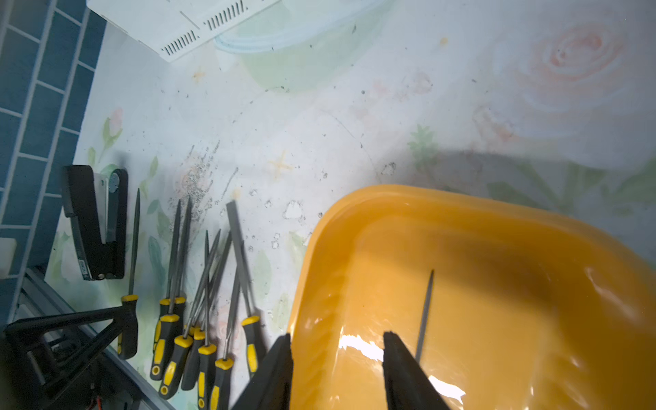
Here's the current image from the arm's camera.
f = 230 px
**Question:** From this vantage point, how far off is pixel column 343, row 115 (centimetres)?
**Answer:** Approx. 22.2 centimetres

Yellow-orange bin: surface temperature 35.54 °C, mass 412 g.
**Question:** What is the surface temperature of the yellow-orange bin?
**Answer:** The surface temperature of the yellow-orange bin is 35.54 °C.

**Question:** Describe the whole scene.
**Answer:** A yellow-orange plastic bin sits on a light surface with a floral pattern, with one thin dark tool inside it. To its left lie several thin metal tools with black and yellow handles, next to a black object that looks like a stapler. Dark gripper fingers show at the bottom edge, and blue tiles are visible at the upper left.

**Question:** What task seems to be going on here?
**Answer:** Sorting small hand tools into a bin.

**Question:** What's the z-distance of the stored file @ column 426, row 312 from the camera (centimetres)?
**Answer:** Approx. 17.4 centimetres

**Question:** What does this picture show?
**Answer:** It shows a gripper over a yellow-orange bin, with a group of black-and-yellow-handled tools lying on a floral surface beside it.

